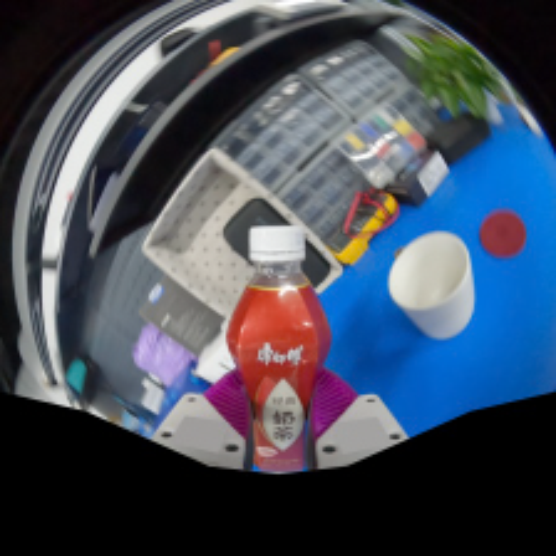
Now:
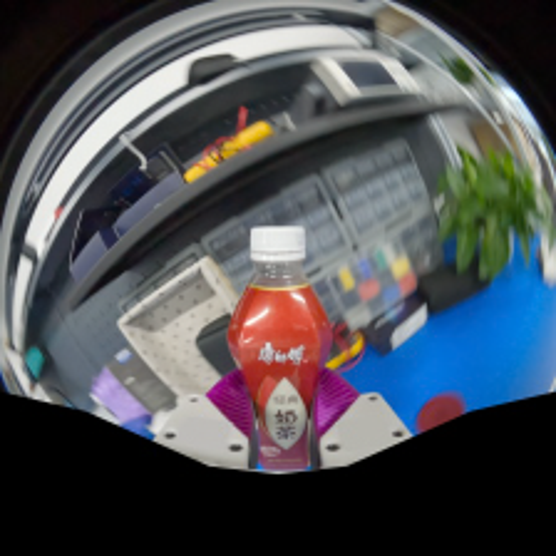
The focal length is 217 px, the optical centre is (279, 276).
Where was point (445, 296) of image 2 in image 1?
[454, 141]
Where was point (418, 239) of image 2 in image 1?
[411, 110]
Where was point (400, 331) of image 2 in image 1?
[426, 176]
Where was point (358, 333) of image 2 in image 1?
[386, 193]
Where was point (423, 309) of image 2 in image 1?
[439, 155]
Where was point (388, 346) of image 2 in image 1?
[422, 193]
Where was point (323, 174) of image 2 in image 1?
[300, 71]
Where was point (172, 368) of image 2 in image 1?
[207, 285]
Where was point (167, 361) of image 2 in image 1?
[201, 278]
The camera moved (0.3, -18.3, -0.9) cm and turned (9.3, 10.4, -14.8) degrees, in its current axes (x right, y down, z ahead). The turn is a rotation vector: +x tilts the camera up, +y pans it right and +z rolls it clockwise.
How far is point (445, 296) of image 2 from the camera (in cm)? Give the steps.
Match in image 1: (454, 141)
Lens distortion: too large to triangulate
Depth ≈ 37.0 cm
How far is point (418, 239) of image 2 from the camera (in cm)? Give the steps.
Match in image 1: (411, 110)
Lens distortion: too large to triangulate
Depth ≈ 48.9 cm
